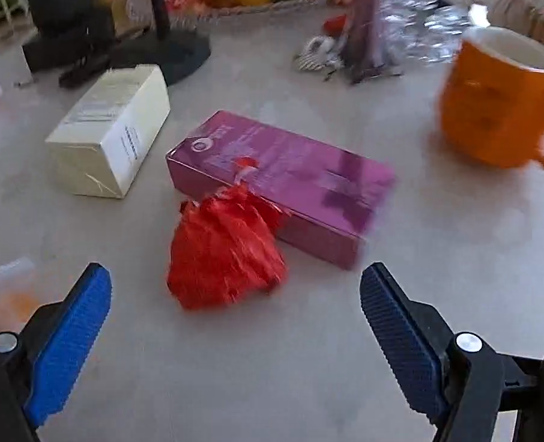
How far does the camera sit from the surface at [365, 340]? Use cm. ~16.1 centimetres.
How far does the camera sit from the surface at [399, 185]? Use cm. ~22.5 centimetres.
How far does the camera sit from the surface at [419, 61]? Use cm. ~33.6 centimetres.
How far does the camera sit from the surface at [515, 280]? Use cm. ~17.3 centimetres.
